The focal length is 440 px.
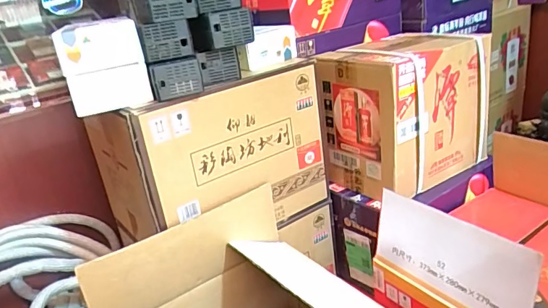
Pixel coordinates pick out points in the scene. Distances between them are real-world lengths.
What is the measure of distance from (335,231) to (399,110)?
339mm

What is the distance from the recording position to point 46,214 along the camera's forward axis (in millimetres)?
1007

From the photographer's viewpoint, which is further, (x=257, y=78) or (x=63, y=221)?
(x=63, y=221)

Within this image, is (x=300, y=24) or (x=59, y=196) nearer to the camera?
(x=300, y=24)

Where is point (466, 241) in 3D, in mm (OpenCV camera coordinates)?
(284, 128, 643)

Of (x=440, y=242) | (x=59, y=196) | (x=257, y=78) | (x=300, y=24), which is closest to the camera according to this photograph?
(x=440, y=242)

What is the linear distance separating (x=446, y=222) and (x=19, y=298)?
95.0cm

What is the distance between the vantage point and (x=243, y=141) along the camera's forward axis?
802 mm

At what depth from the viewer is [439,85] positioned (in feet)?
2.795

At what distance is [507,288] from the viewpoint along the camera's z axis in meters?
0.595

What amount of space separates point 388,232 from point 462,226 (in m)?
0.156

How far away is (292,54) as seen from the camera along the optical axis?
2.988 feet

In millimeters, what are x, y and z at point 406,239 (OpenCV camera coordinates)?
(226, 146, 745)

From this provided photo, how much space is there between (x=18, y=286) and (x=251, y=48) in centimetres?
76.4

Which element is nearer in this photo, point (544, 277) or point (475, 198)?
point (544, 277)

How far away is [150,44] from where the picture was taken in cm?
69.9

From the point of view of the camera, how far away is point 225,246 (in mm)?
813

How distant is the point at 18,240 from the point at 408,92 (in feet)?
2.866

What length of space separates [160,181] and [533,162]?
28.13 inches

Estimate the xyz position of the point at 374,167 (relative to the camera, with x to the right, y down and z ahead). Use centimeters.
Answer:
(20.5, 2.7, 88.7)

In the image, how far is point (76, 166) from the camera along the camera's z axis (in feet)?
3.304

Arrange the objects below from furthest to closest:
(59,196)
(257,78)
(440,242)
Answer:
1. (59,196)
2. (257,78)
3. (440,242)

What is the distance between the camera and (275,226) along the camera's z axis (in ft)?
2.893
